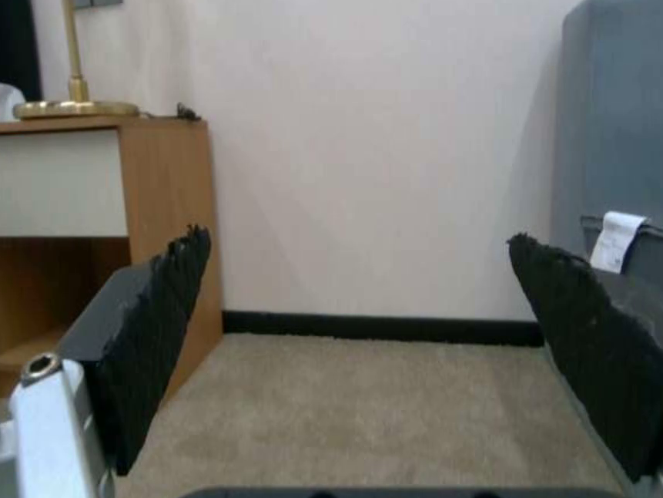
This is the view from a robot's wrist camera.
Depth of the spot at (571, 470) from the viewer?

around 59.7 cm

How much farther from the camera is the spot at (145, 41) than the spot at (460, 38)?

around 13.5 cm

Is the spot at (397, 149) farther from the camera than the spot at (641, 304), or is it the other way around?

the spot at (397, 149)

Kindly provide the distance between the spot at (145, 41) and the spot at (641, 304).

around 114.0 cm

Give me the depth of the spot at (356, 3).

around 87.7 cm

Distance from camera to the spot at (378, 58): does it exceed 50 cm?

yep

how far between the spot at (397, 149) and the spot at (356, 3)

around 27.4 cm

